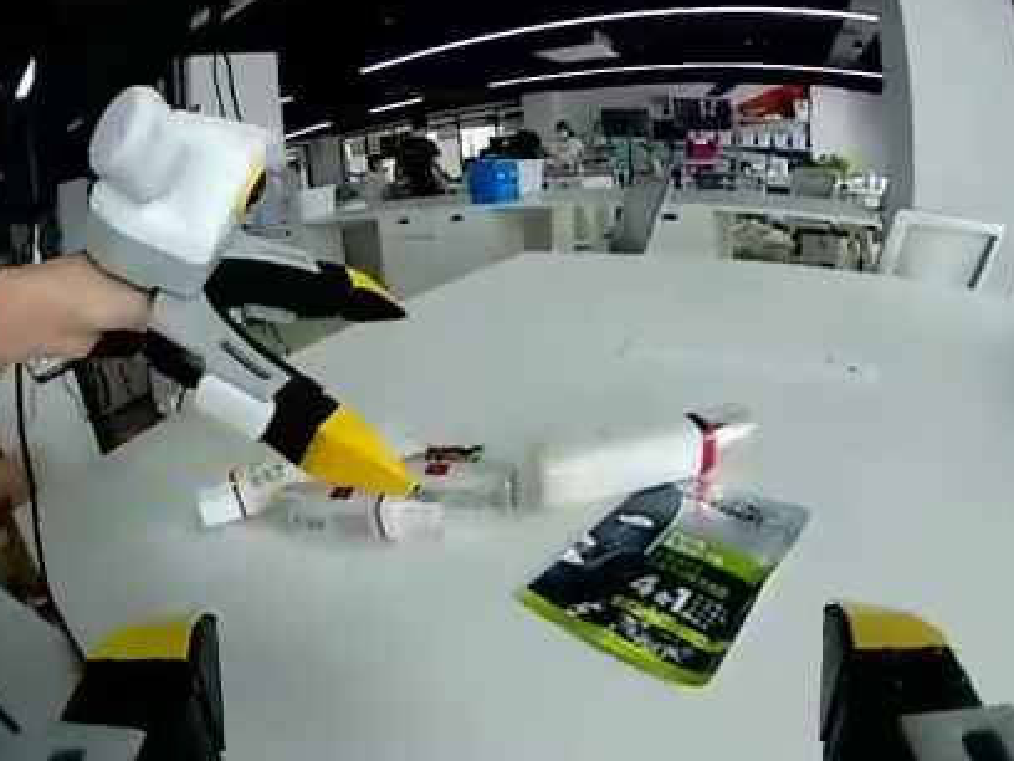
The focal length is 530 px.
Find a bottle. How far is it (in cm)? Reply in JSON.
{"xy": [632, 458], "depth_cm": 33.7}
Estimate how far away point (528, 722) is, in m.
0.20
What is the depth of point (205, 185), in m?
0.16
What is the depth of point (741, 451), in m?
0.38
